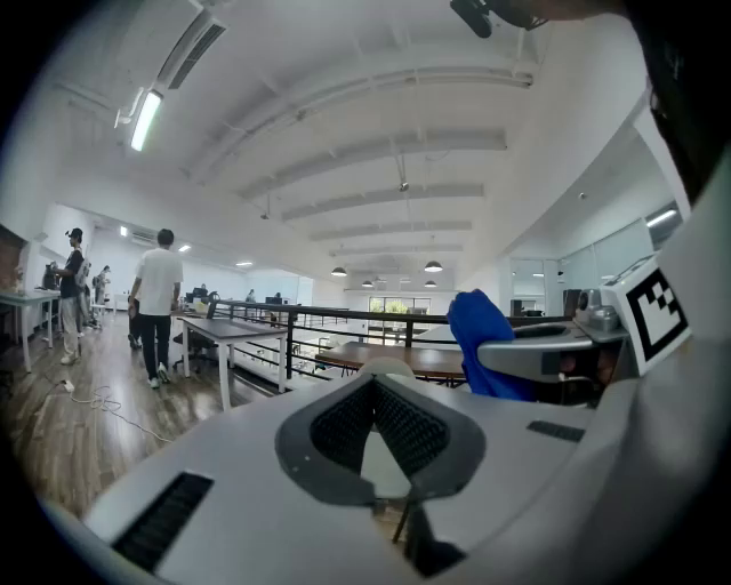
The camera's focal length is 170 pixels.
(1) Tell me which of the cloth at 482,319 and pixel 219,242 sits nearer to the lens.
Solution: the cloth at 482,319
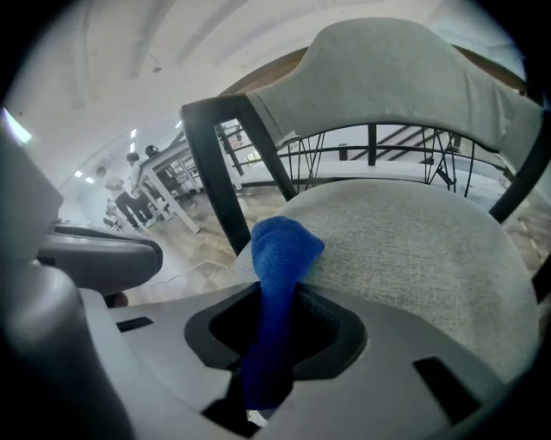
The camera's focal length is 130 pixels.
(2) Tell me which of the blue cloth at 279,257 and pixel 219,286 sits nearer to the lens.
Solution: the blue cloth at 279,257
